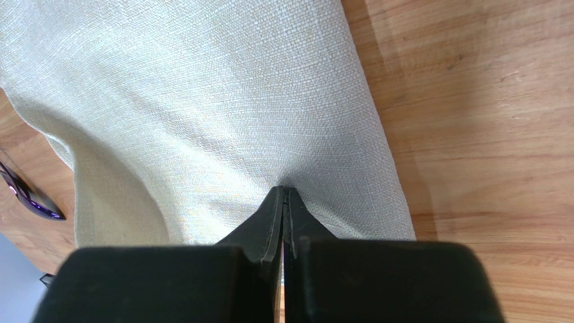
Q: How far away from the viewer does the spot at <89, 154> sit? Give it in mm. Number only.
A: 218
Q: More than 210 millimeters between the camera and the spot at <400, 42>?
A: nope
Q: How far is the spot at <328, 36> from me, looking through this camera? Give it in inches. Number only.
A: 4.0
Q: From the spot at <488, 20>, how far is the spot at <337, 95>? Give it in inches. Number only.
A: 2.0
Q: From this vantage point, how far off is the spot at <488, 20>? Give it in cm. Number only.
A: 8.1
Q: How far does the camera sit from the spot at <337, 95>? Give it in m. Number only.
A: 0.111
